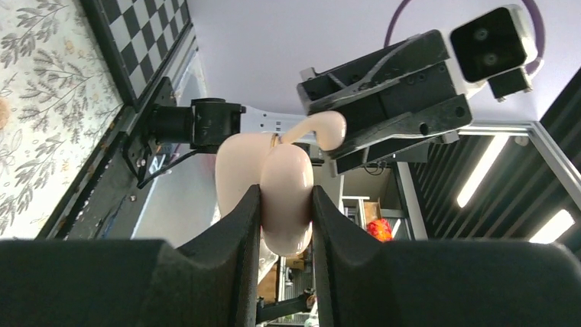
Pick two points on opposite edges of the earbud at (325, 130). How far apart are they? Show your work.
Real size ≈ 2.3 cm
Edge pixels: (296, 124), (344, 134)
Size in the image = √((344 − 296)² + (134 − 124)²) = 49 px
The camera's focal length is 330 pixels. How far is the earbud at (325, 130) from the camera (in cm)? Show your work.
Distance = focal length × real size / size in the image = 330 × 2.3 / 49 = 15.5 cm
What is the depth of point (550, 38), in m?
0.758
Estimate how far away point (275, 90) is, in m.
0.884
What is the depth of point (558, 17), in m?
0.722
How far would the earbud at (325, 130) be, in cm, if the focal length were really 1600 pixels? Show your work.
Distance = focal length × real size / size in the image = 1600 × 2.3 / 49 = 75.1 cm
